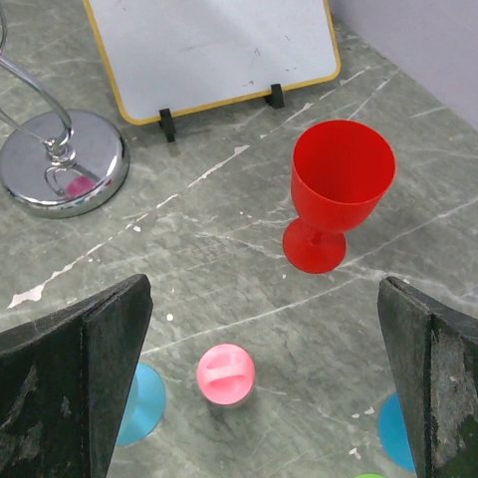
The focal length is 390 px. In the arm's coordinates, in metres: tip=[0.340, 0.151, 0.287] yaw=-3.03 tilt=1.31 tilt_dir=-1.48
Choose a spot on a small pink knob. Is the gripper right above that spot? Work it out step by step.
Small pink knob: at (226, 372)
Spot straight below the gripper: (254, 364)
Gap right in the picture: about -0.021 m
Gap up in the picture: about -0.021 m
Picture right, in the arm's axes = (cos(yaw), sin(yaw)) = (cos(-3.03), sin(-3.03)) = (-0.994, -0.111)
Picture up, in the arm's axes = (-sin(yaw), cos(yaw)) = (0.111, -0.994)
Move = gap right * picture right + gap up * picture up = -0.021 * (-0.994, -0.111) + (-0.021) * (0.111, -0.994) = (0.019, 0.023) m
New position = tip + move = (0.340, 0.151) + (0.019, 0.023) = (0.359, 0.174) m
Length of the move = sqrt(0.019^2 + 0.023^2) = 0.030 m
Lined up (within 0.02 m)? 0.030 >= 0.02, so no
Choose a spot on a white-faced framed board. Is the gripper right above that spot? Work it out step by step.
White-faced framed board: at (184, 57)
Spot straight below the gripper: (254, 364)
Gap right in the picture: about -0.099 m
Gap up in the picture: about 0.354 m
Picture right, in the arm's axes = (cos(yaw), sin(yaw)) = (cos(-3.03), sin(-3.03)) = (-0.994, -0.111)
Picture up, in the arm's axes = (-sin(yaw), cos(yaw)) = (0.111, -0.994)
Move = gap right * picture right + gap up * picture up = -0.099 * (-0.994, -0.111) + 0.354 * (0.111, -0.994) = (0.138, -0.341) m
New position = tip + move = (0.340, 0.151) + (0.138, -0.341) = (0.478, -0.190) m
Length of the move = sqrt(0.138^2 + (-0.341)^2) = 0.368 m
Lined up (within 0.02 m)? 0.368 >= 0.02, so no
